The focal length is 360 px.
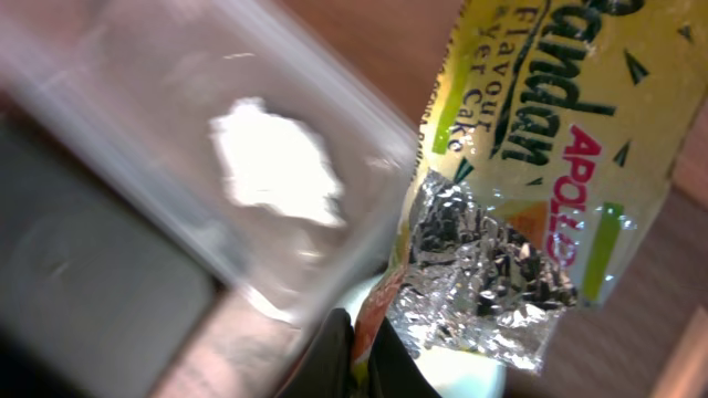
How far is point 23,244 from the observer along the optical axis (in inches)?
12.27

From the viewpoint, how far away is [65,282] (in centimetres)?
30.9

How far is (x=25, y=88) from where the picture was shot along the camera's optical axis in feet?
1.029

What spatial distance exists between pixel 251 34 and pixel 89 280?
254 mm

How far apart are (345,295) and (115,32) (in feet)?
0.990

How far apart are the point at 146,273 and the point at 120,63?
0.183m

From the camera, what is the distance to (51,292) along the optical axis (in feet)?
1.017

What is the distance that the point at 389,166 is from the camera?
0.963ft

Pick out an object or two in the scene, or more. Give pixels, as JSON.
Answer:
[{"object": "yellow-green foil wrapper", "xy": [531, 166]}]

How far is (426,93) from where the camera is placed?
295mm

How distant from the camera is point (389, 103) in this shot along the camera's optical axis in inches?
11.67

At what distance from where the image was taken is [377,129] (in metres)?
0.296

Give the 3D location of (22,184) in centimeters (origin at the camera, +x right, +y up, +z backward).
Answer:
(-29.3, 1.4, -31.2)

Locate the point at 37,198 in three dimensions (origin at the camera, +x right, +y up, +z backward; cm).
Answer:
(-28.0, 0.1, -31.1)

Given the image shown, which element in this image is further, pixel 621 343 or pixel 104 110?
pixel 104 110

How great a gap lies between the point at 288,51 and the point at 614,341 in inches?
13.96

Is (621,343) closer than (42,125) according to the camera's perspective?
Yes
